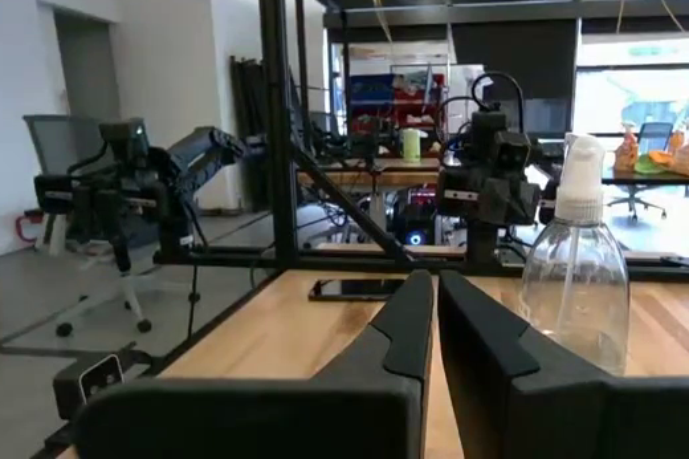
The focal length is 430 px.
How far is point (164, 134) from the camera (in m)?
4.012
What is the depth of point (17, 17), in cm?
324.8
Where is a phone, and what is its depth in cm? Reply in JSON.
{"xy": [330, 291], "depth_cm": 68.8}
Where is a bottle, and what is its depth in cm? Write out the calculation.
Pixel: (574, 293)
Opposite edges: (531, 251), (622, 256)
Size in pixels = √((622 - 531)² + (256 - 251)²) = 91 px
Physical size ≈ 6.1 cm
Distance = focal length · physical size / size in pixels = 430 · 6.1 / 91 = 28.8 cm
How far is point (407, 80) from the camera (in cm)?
368.9
